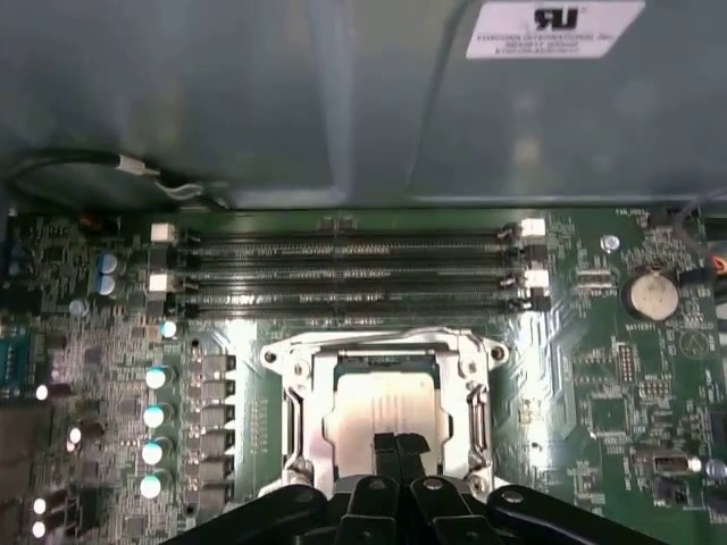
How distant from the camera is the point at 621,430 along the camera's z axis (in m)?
0.184

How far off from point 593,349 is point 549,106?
11.4 cm

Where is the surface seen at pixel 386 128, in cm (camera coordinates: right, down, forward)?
(0.7, -4.3, 12.9)

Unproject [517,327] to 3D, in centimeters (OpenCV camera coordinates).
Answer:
(6.6, 2.1, 19.0)

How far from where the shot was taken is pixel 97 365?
0.186 m

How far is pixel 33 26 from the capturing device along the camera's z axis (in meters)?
0.091

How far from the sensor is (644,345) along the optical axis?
7.46 inches

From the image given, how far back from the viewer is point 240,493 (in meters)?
0.179

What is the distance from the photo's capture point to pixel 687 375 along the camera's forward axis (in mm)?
188

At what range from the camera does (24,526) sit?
17.6 centimetres

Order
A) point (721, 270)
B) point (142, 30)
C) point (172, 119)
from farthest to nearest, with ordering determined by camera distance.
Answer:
point (721, 270) > point (172, 119) > point (142, 30)

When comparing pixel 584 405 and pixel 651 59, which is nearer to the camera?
pixel 651 59

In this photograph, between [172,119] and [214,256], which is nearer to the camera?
[172,119]

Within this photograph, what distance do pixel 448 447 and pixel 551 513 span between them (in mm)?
77

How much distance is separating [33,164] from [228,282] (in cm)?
7.9

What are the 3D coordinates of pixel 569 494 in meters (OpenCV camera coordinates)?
(0.084, 0.088, 0.181)

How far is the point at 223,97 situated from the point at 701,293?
0.675ft

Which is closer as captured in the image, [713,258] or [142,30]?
[142,30]

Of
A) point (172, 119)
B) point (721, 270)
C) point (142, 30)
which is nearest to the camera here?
point (142, 30)

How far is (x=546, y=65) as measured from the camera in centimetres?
10.0

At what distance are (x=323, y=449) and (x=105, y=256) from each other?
0.119m

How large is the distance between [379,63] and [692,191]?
0.160 m

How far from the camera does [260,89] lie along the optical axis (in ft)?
0.375
